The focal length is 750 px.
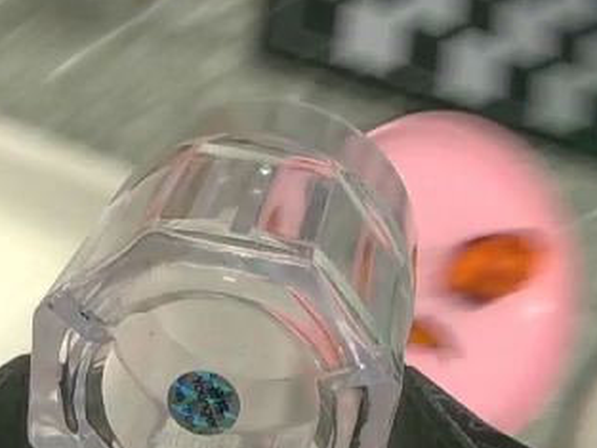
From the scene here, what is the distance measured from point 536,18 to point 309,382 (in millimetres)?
436

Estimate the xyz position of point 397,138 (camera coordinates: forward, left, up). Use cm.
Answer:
(44.5, -5.7, 4.9)

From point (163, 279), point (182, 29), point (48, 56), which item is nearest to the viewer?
point (163, 279)

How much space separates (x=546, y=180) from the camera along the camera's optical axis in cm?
51.9

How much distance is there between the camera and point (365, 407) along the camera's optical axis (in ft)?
0.414

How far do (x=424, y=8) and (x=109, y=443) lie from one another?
1.278 ft

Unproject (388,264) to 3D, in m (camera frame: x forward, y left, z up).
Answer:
(0.144, -0.017, -0.008)

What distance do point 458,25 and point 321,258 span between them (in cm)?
38.1

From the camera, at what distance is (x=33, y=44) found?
14.83 inches

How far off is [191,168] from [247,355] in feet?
0.140

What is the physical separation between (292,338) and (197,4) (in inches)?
13.08

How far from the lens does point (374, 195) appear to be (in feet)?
0.536

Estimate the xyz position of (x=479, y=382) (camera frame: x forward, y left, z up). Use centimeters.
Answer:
(46.7, -11.3, -9.9)

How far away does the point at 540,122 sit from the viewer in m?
0.495

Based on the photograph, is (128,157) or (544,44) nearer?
(128,157)

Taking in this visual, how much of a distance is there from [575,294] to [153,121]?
0.310 meters

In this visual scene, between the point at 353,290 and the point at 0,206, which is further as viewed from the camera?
the point at 0,206

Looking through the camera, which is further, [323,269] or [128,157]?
[128,157]

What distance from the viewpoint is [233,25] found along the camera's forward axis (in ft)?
1.403

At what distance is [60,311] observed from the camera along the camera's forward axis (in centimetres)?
12.1

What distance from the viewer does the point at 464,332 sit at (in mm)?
469

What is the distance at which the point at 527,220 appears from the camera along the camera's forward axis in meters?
0.483

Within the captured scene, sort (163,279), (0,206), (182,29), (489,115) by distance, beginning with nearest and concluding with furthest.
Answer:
(163,279) → (0,206) → (182,29) → (489,115)
